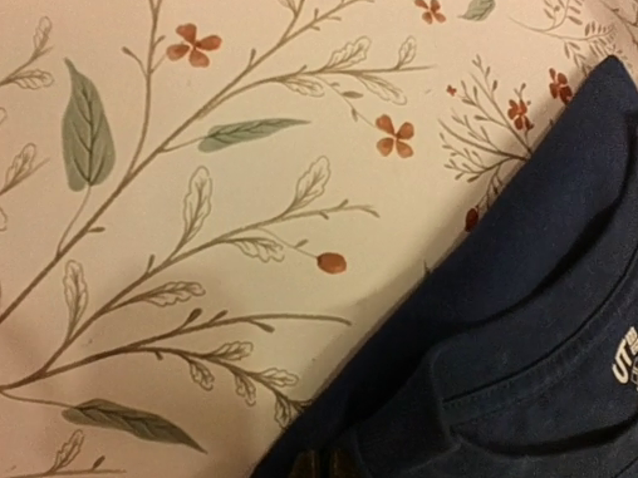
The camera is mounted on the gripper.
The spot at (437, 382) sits 103mm from the camera.
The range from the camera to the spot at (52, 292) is 86mm.
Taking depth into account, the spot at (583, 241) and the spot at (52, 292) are 159mm apart.
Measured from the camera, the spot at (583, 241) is 128mm away.
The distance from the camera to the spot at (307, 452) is 87mm.
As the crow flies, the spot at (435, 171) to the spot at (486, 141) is 26mm.
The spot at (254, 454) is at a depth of 99mm.
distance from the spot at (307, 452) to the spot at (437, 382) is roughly 39mm
